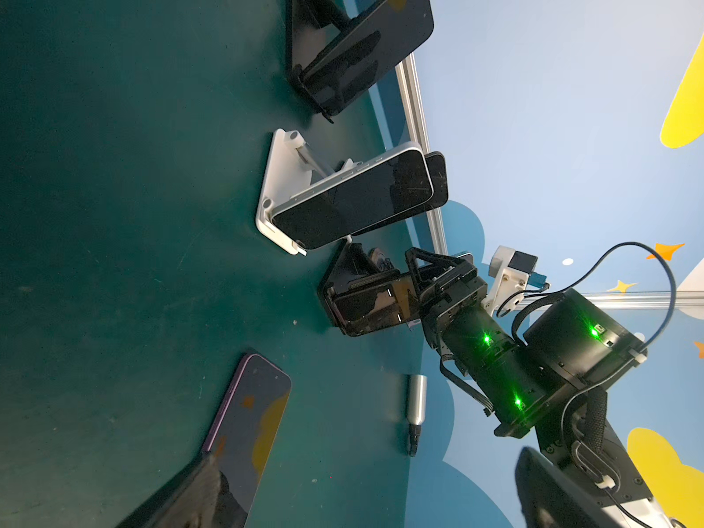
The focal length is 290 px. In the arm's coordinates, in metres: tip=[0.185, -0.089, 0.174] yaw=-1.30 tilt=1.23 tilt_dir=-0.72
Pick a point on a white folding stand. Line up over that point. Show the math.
White folding stand: pixel (293, 163)
Where the gripper would land: (79, 408)
Gap right in the image ~ 0.157 m
Gap up in the image ~ 0.193 m
Image right, in the arm's axes = (cos(yaw), sin(yaw)) = (cos(-1.30), sin(-1.30)) = (0.267, -0.964)
Image up, in the arm's axes = (-sin(yaw), cos(yaw)) = (0.964, 0.267)
Move = gap right * image right + gap up * image up = 0.157 * (0.267, -0.964) + 0.193 * (0.964, 0.267) = (0.228, -0.100) m
Target = tip + move = (0.185, -0.089) + (0.228, -0.100) = (0.413, -0.189) m
Length of the move = sqrt(0.228**2 + (-0.100)**2) = 0.249 m
Lined up already (within 0.02 m)? 0.249 >= 0.02, so no
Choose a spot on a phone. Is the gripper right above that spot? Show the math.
Phone: pixel (369, 193)
Where the gripper would land: (79, 408)
Gap right in the image ~ 0.149 m
Gap up in the image ~ 0.147 m
Image right, in the arm's axes = (cos(yaw), sin(yaw)) = (cos(-1.30), sin(-1.30)) = (0.267, -0.964)
Image up, in the arm's axes = (-sin(yaw), cos(yaw)) = (0.964, 0.267)
Move = gap right * image right + gap up * image up = 0.149 * (0.267, -0.964) + 0.147 * (0.964, 0.267) = (0.181, -0.104) m
Target = tip + move = (0.185, -0.089) + (0.181, -0.104) = (0.366, -0.193) m
Length of the move = sqrt(0.181**2 + (-0.104)**2) = 0.209 m
Lined up (within 0.02 m)? 0.209 >= 0.02, so no
